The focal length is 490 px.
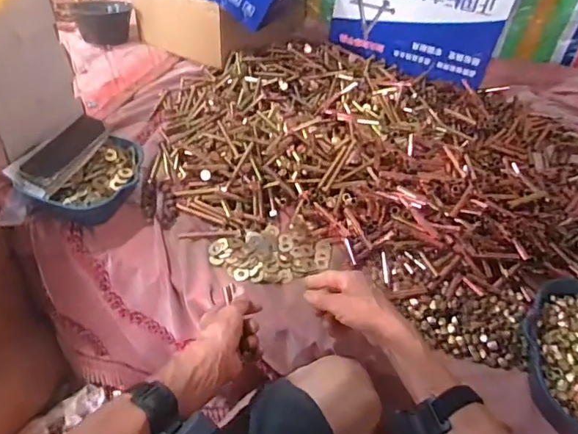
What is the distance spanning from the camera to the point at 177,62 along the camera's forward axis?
1.216 meters

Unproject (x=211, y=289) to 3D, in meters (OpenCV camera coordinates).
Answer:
(-0.119, 0.111, 0.743)

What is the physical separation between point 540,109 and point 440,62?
27.3 centimetres

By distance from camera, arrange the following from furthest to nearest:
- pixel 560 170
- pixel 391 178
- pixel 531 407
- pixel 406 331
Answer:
pixel 560 170, pixel 391 178, pixel 531 407, pixel 406 331

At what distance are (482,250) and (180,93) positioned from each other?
704 mm

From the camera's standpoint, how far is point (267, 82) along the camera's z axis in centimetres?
112.3

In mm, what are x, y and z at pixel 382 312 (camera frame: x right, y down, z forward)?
(109, 112, 582)

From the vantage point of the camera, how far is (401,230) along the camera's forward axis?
78.6 cm

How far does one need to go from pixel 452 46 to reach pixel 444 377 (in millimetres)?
902

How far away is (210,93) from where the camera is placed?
1.083 metres

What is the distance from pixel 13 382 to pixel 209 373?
2.176 ft

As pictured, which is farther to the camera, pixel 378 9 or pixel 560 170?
pixel 378 9

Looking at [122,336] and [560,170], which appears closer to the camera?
[122,336]

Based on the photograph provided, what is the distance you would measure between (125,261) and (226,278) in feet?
0.540

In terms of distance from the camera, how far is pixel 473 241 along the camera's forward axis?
0.816 m

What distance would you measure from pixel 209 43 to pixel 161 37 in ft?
0.523

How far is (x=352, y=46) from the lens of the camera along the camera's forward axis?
4.089 ft

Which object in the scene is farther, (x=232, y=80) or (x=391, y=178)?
(x=232, y=80)

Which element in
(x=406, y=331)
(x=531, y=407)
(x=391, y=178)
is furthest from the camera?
(x=391, y=178)

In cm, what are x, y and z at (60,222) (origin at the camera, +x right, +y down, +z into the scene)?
(-37.5, 0.8, 78.8)

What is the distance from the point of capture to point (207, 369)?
1.787 ft

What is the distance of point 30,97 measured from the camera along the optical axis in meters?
0.784

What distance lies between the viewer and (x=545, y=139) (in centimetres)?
113.9
